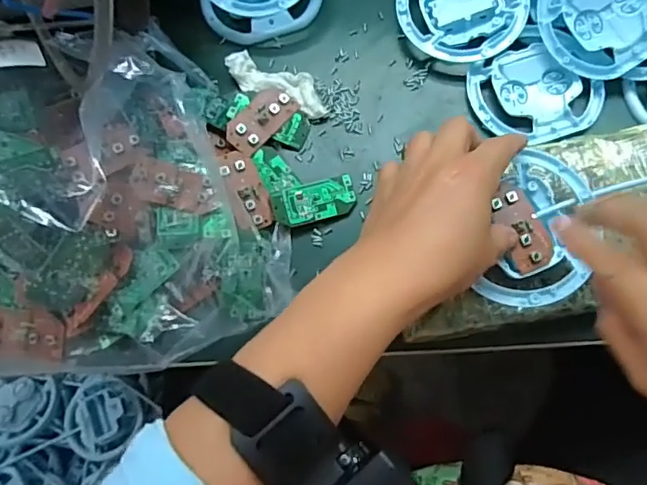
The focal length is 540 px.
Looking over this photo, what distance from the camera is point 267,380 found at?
243 mm

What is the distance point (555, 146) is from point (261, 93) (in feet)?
0.746

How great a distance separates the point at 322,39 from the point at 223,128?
0.397 ft

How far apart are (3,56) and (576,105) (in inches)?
16.43

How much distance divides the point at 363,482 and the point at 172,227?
21.4 cm

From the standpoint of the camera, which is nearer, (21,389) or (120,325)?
(120,325)

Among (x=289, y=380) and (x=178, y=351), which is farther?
(x=178, y=351)

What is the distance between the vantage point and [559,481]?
39.6 cm

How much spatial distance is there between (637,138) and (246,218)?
0.290m

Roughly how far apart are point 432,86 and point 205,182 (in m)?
0.193

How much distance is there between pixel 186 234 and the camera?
383 millimetres

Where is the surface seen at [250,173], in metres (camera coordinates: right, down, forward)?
(-0.052, -0.051, 0.403)

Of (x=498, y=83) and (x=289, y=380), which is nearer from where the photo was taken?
(x=289, y=380)

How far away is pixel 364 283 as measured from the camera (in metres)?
0.261

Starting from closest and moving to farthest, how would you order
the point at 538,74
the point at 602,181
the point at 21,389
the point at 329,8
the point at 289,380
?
the point at 289,380
the point at 602,181
the point at 538,74
the point at 329,8
the point at 21,389

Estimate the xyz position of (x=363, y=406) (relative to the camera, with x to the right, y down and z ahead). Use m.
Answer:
(0.078, 0.303, 1.047)

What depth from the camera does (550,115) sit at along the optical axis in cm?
40.1

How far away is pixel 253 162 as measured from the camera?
0.406m

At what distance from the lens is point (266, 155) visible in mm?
412

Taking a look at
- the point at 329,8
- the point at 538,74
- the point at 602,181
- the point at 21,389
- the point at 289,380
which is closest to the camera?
the point at 289,380

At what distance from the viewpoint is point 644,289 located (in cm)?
23.4

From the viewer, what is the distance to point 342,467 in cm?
25.3

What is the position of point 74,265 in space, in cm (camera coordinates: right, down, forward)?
(-16.2, 1.4, 38.2)
